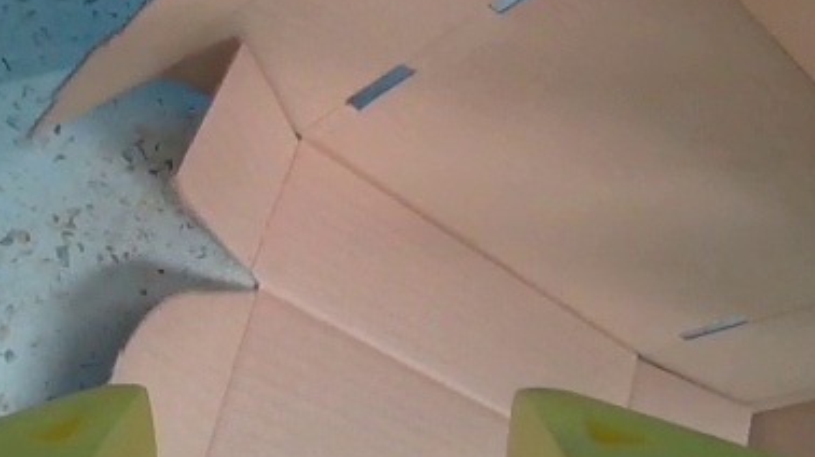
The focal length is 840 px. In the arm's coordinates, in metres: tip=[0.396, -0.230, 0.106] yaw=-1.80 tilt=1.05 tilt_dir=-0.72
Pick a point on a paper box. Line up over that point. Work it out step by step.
Paper box: pixel (557, 123)
Where the gripper would land: (26, 443)
Gap right in the picture ≈ 0.095 m
Gap up in the picture ≈ 0.072 m
Picture right, in the arm's axes = (cos(yaw), sin(yaw)) = (cos(-1.80), sin(-1.80)) = (-0.227, -0.974)
Picture up, in the arm's axes = (-sin(yaw), cos(yaw)) = (0.974, -0.227)
Move = gap right × picture right + gap up × picture up = 0.095 × (-0.227, -0.974) + 0.072 × (0.974, -0.227) = (0.049, -0.109) m
New position = tip + move = (0.396, -0.230) + (0.049, -0.109) = (0.445, -0.339) m
Distance to move = √(0.049² + (-0.109)²) = 0.120 m
Lined up before moving (within 0.02 m)? 0.120 ≥ 0.02, so no
